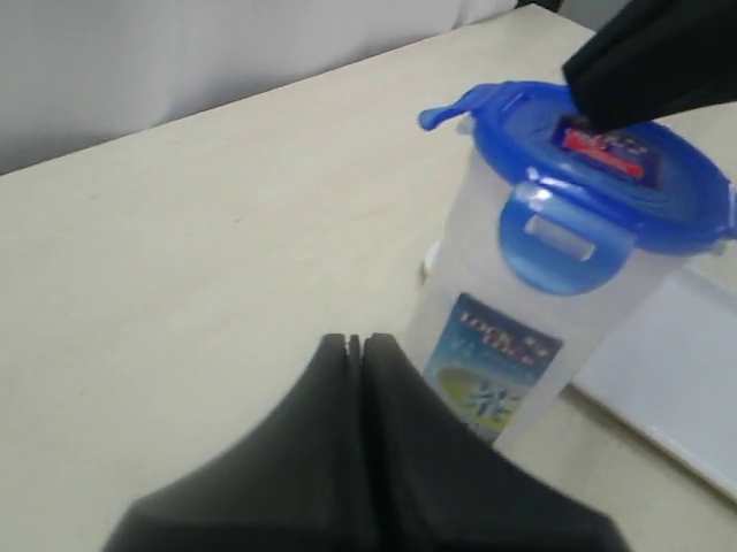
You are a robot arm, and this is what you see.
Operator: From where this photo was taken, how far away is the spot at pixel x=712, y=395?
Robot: 363mm
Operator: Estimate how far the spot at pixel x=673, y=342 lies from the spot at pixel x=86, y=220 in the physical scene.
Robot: 391mm
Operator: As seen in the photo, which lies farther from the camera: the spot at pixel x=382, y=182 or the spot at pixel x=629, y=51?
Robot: the spot at pixel x=382, y=182
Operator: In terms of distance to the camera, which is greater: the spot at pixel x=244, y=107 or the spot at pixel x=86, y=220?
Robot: the spot at pixel x=244, y=107
